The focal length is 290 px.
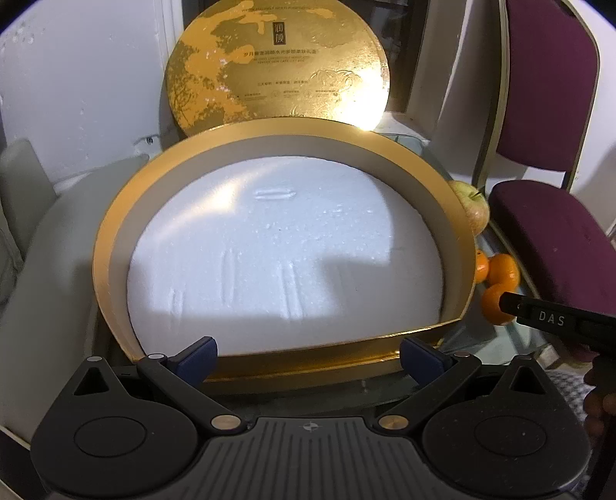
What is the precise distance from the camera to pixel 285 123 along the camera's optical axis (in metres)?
0.358

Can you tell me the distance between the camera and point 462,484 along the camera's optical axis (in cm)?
3.6

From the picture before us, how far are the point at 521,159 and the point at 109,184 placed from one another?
764 mm

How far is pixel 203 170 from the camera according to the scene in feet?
1.177

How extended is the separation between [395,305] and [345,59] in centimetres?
38.9

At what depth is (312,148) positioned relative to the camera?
1.258ft

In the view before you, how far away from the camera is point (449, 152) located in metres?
0.539

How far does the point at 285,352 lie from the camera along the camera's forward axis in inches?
6.21

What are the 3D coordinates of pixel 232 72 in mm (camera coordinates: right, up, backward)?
(-122, 299, -346)

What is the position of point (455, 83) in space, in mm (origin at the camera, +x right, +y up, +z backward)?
(279, 365, -419)

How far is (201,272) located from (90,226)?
0.676 ft

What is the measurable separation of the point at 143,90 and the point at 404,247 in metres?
0.480

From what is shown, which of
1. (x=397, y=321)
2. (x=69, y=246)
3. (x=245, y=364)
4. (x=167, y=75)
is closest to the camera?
(x=245, y=364)

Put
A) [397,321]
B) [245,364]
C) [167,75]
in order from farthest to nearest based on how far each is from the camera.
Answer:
1. [167,75]
2. [397,321]
3. [245,364]

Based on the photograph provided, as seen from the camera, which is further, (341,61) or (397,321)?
(341,61)

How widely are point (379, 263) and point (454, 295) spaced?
0.085 m

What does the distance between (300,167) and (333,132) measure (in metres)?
0.068

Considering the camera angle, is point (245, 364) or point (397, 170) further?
point (397, 170)

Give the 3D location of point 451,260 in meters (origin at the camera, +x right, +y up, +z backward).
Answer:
(0.142, 0.010, -0.269)

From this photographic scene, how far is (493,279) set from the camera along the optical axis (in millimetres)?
278

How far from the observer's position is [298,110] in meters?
0.385

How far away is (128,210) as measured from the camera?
265 millimetres
